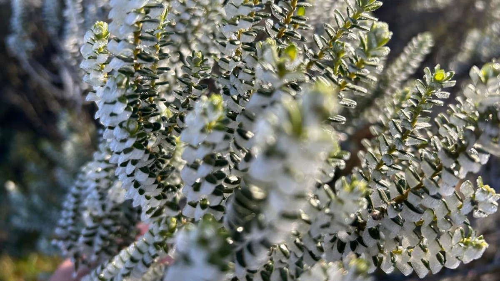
Is it more than 11 inches from the camera to point <497, 98>? Yes or no?
No.
Which one is closer up, the frosted plant sprig at <280, 176> or point <381, 36>?
The frosted plant sprig at <280, 176>.
Compute the depth of point <351, 192> in camera coordinates. Report lengths in inches.
About 7.1 inches.
From this vantage point, how far off is point <474, 138> in inches?
About 7.3 inches.
